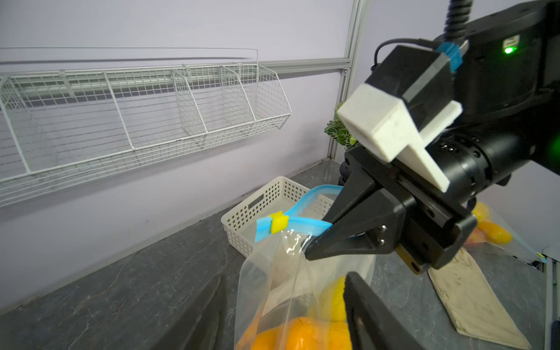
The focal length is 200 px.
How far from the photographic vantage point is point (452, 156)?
152mm

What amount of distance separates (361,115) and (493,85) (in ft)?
0.38

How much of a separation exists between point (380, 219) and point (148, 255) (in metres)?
0.57

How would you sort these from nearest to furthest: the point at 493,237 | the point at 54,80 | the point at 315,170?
the point at 54,80 < the point at 493,237 < the point at 315,170

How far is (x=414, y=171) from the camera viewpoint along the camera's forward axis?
0.14m

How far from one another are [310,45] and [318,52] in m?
0.05

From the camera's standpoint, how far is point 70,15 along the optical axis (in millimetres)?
311

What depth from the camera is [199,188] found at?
0.60 m

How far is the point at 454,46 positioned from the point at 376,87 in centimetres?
5.0

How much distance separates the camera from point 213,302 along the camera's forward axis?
0.07m

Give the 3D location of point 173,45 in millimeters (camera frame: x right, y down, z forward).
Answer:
(-229, -251, 412)

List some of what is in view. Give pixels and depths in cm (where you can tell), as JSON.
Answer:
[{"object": "slider", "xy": [279, 222], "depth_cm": 13.7}, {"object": "bag", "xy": [273, 290]}]

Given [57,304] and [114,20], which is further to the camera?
[57,304]

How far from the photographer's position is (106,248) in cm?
49.7

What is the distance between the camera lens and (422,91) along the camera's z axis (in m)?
0.09

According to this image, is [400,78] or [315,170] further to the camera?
[315,170]

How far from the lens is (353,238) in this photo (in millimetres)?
162

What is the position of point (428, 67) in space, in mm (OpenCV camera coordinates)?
(68, -46, 92)
